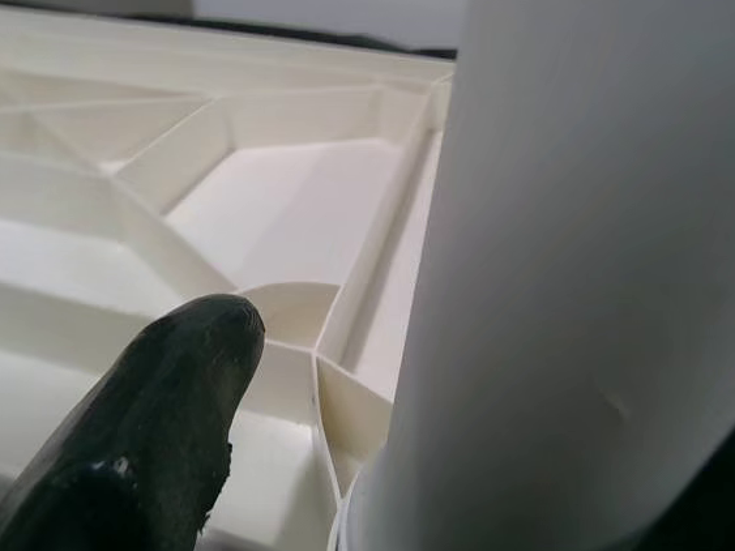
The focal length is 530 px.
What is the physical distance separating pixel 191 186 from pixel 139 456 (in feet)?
0.754

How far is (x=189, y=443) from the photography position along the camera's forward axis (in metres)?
0.066

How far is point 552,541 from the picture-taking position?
61 mm

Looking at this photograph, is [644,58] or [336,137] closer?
[644,58]

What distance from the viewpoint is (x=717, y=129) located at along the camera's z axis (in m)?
0.046

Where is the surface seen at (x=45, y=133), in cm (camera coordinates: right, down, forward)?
(-17.4, -7.6, 28.2)

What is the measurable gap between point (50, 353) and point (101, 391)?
10.8 centimetres

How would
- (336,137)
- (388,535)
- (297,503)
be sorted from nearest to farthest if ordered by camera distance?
(388,535)
(297,503)
(336,137)

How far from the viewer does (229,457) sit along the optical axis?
7.8cm

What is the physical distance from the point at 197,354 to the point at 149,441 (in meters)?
0.016

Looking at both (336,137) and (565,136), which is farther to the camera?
(336,137)

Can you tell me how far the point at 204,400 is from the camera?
7.0cm

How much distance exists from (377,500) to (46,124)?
0.293 meters

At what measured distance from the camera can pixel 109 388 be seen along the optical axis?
0.216 ft

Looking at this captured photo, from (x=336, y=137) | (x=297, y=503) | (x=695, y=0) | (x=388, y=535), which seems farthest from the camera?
(x=336, y=137)

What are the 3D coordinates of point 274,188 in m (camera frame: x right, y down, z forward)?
(-0.049, -0.046, 0.277)

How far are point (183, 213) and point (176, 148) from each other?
0.162 feet

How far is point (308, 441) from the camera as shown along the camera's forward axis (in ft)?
0.461

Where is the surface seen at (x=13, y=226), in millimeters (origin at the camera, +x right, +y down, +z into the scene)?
(-152, -21, 227)

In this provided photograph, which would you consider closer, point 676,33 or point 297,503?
point 676,33

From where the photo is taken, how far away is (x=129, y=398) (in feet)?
0.206

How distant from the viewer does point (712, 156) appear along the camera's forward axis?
0.152 ft

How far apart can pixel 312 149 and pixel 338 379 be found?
0.697 ft
